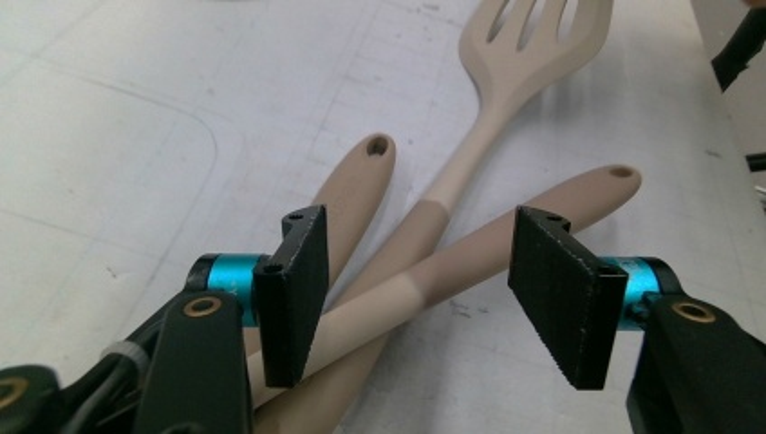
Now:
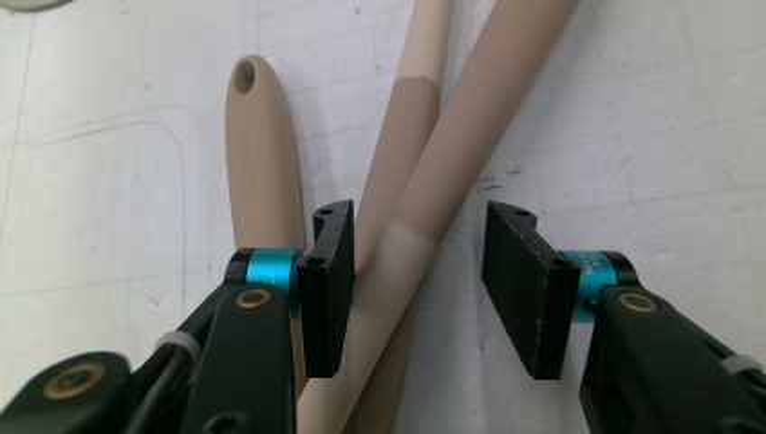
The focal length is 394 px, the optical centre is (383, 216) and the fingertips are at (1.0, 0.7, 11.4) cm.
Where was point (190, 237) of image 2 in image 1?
[187, 232]
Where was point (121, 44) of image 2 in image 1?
[203, 48]
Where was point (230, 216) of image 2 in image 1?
[237, 232]
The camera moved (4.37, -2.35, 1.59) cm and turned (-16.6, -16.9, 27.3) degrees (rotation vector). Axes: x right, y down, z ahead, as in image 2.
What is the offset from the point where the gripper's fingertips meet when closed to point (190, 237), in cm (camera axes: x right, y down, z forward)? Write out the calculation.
Same point in image 1: (187, 232)
Lens distortion: small
With the camera's turn undone = (187, 232) rotated by (16.6, 16.9, -27.3) degrees = (314, 179)
Disparity in x = 314 − 190 = 124 px
Pixels from centre = 314 − 383 = -69 px
Depth = (focal length × move right − pixels from centre × move ahead) / disparity = (394 × 4.37 − (-69) × 1.59) / 124 = (1721.78 − (-109.71)) / 124 = 1831.49 / 124 = 14.8 cm
Right of the camera = (x − centre x) × depth / focal length = (190 − 383) × 14.8 / 394 = -7.2 cm
Down from the camera = (y − centre y) × depth / focal length = (237 − 216) × 14.8 / 394 = 0.8 cm
From the fingertips = (right, down, depth) − fingertips = (-7.2, 0.8, 14.8) − (1.0, 0.7, 11.4) = (-8.2, 0.1, 3.4) cm
Would closing now pinch that exact spot? no
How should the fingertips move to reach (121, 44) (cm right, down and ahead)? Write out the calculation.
Same point in image 1: (203, 48)
Lens distortion: small
With the camera's turn undone = (203, 48) rotated by (16.6, 16.9, -27.3) degrees = (229, 10)
Disparity in x = 229 − 121 = 108 px
Pixels from centre = 229 − 383 = -154 px
Depth = (focal length × move right − pixels from centre × move ahead) / disparity = (394 × 4.37 − (-154) × 1.59) / 108 = (1721.78 − (-244.86)) / 108 = 1966.64 / 108 = 18.2 cm
Right of the camera ≈ -12.3 cm
Down from the camera ≈ -8.0 cm
From the fingertips = (right, down, depth) − fingertips = (-12.3, -8.0, 18.2) − (1.0, 0.7, 11.4) = (-13.3, -8.7, 6.8) cm
Would closing now pinch that exact spot? no
